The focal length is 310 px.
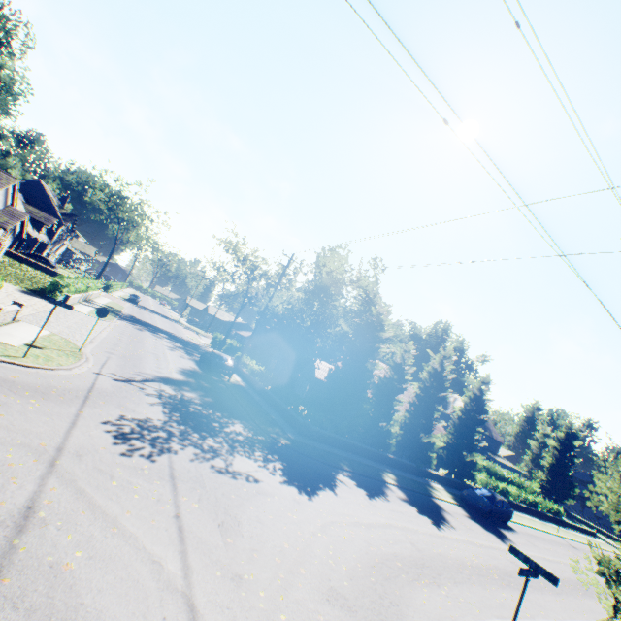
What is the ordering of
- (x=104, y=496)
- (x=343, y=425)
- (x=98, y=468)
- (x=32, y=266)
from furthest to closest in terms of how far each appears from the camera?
1. (x=32, y=266)
2. (x=343, y=425)
3. (x=98, y=468)
4. (x=104, y=496)

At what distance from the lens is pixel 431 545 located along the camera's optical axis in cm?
1222

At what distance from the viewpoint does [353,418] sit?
69.7 ft

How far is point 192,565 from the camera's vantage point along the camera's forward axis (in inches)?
228

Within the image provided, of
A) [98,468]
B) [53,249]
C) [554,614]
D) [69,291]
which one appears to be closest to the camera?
[98,468]

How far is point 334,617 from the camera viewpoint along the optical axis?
6188mm

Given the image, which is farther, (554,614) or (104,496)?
(554,614)

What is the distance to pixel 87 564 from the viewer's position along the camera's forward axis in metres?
4.85

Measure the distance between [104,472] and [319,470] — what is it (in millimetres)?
9887

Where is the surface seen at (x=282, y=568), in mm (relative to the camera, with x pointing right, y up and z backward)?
(-613, -5711, -6883)

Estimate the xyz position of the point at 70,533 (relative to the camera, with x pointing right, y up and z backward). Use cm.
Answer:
(-405, -375, -523)

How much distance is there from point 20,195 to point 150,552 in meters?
56.8

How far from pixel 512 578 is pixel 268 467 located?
37.1ft

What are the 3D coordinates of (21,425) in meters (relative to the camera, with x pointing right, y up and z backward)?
(-6.89, -2.74, -7.41)

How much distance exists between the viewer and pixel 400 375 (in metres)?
24.1

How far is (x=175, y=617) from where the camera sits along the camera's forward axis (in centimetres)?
469

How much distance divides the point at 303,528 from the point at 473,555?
31.5 feet

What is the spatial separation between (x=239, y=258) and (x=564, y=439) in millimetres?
68023

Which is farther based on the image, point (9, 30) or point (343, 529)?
point (9, 30)

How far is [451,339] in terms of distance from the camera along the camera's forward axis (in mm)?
77438

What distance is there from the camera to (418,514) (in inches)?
602

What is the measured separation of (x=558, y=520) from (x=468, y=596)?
39.5 meters

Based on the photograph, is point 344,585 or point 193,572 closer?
point 193,572
